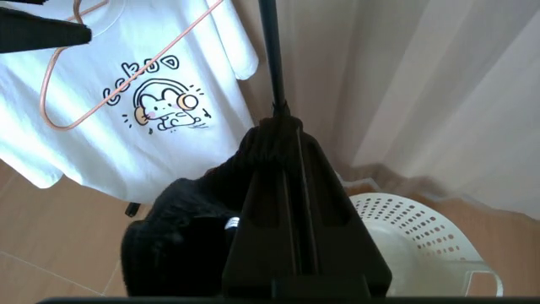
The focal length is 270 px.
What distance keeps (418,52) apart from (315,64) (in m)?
0.235

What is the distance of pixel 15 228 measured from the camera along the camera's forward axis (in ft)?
4.328

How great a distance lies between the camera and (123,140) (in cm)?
61.3

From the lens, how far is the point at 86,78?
481 mm

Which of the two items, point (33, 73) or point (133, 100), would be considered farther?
point (133, 100)

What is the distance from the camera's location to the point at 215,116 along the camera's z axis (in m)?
0.692

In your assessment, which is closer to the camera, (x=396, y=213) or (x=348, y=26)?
(x=348, y=26)

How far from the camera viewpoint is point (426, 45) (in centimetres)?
56.9

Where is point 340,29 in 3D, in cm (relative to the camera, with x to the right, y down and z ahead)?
(15.6, -27.2, 61.4)

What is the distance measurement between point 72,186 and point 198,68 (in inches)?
49.80

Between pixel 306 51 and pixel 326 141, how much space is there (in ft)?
1.573

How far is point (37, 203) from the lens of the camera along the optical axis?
1.381 metres

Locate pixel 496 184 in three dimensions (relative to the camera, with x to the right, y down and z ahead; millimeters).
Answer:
(797, 120, 963)

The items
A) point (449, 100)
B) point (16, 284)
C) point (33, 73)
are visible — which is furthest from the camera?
point (16, 284)

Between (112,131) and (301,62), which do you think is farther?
(301,62)

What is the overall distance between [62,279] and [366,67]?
1.469m

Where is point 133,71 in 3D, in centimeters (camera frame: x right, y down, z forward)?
(-26.6, -15.4, 53.1)

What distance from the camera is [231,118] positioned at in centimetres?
74.3

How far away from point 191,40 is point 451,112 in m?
0.657

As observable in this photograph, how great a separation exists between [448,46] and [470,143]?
383 millimetres

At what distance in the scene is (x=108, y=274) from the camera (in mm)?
1170

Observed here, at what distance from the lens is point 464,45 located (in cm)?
54.4

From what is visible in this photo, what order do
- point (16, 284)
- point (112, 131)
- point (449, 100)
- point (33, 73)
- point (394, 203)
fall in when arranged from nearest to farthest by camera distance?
1. point (33, 73)
2. point (112, 131)
3. point (449, 100)
4. point (394, 203)
5. point (16, 284)
